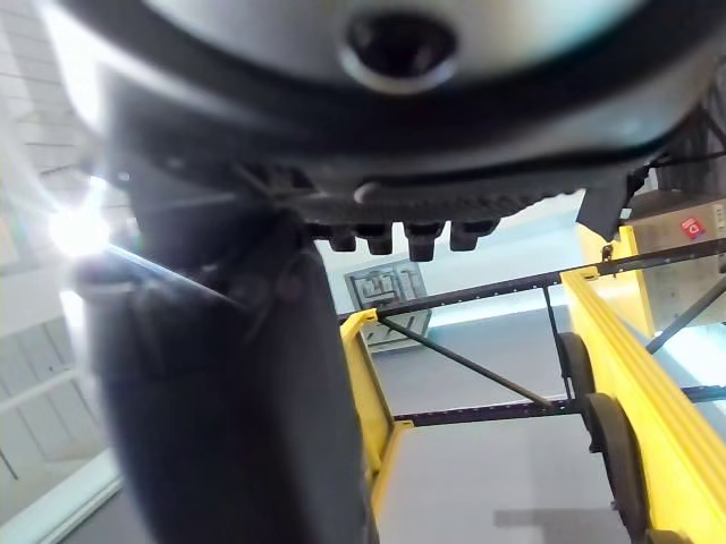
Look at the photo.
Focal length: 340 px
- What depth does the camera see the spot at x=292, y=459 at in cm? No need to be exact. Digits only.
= 6
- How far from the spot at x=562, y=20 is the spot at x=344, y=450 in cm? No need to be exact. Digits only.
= 8
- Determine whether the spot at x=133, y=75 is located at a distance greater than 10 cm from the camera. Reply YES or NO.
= NO
